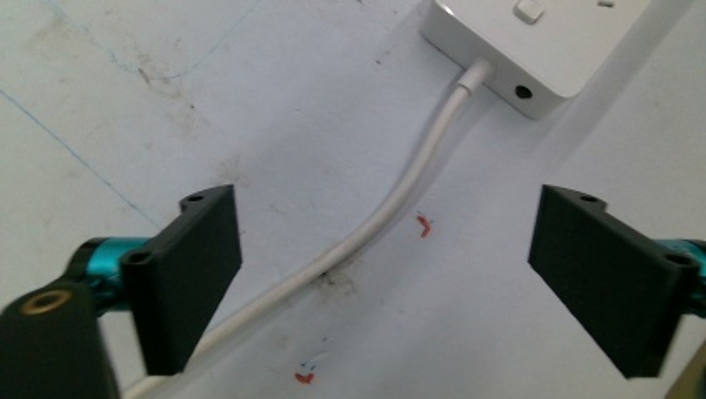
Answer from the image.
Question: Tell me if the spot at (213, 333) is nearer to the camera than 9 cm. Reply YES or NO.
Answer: NO.

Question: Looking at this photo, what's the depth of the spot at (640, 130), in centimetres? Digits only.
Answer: 19

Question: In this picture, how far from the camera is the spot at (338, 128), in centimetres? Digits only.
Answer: 20

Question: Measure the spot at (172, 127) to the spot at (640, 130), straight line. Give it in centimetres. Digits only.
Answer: 25

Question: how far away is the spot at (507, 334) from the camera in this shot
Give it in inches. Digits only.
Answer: 7

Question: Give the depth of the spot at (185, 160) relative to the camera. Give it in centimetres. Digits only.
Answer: 19

